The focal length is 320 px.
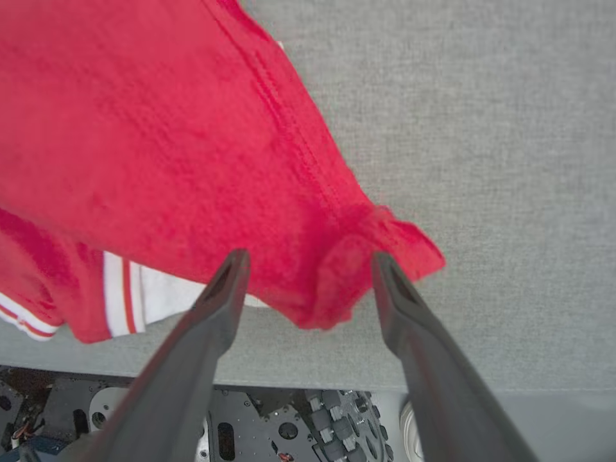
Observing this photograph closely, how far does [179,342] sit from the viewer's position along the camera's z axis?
0.223 feet

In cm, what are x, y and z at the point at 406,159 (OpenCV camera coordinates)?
(4.5, -3.3, 14.6)

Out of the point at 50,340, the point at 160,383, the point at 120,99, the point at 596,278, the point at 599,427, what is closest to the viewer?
the point at 160,383

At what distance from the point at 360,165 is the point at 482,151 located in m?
0.055

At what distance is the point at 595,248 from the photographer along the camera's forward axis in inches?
5.94

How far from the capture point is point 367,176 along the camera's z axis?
14.8cm

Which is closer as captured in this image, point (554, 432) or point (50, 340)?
point (50, 340)

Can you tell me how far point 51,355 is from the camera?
0.613 feet

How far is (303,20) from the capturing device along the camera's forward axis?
0.136 meters

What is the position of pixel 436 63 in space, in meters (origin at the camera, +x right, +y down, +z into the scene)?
(0.056, -0.073, 0.138)

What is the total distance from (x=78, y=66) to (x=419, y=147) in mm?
156

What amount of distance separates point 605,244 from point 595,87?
7.3 cm

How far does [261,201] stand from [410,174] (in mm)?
70

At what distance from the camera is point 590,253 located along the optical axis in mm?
152

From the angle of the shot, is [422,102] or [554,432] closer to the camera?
[422,102]

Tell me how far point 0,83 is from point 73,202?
0.061 m

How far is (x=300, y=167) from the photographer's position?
13.8 cm

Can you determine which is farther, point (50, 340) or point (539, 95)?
point (50, 340)

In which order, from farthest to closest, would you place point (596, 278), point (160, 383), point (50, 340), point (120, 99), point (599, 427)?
point (599, 427) → point (50, 340) → point (596, 278) → point (120, 99) → point (160, 383)

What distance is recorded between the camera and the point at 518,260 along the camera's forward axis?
6.06 inches

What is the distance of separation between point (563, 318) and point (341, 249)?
12.6cm

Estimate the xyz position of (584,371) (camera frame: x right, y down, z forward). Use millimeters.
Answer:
(151, 77, 170)

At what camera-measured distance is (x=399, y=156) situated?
146mm
